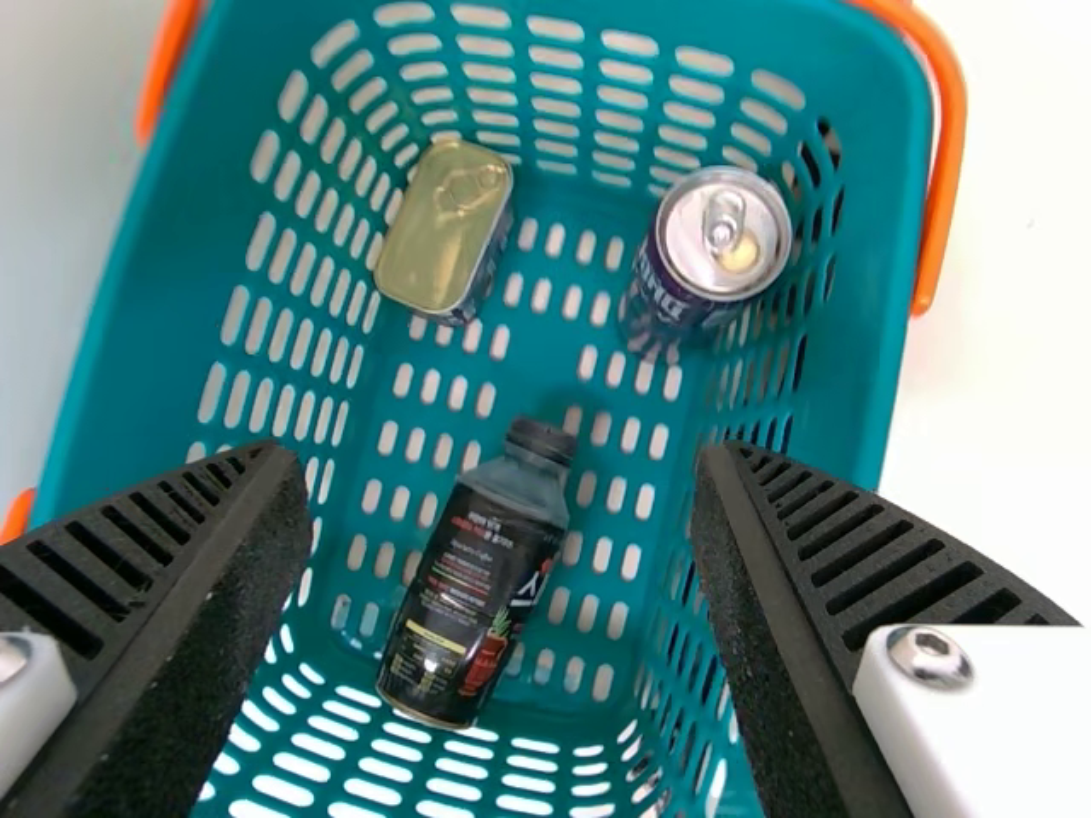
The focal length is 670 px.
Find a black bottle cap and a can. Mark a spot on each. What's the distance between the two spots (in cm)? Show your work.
Black bottle cap: pixel (532, 435), depth ~ 35.5 cm
Can: pixel (713, 247), depth ~ 26.4 cm
Difference across the image ~ 10.8 cm
Depth difference = 35.5 - 26.4 = 9.1 cm
Distance = sqrt(difference across the image**2 + depth difference**2) = sqrt(10.8**2 + 9.1**2) = 14.1 cm
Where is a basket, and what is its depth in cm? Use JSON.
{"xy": [241, 328], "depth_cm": 28.1}
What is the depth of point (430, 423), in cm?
41.2
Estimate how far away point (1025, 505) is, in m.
0.262
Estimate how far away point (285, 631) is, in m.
0.370
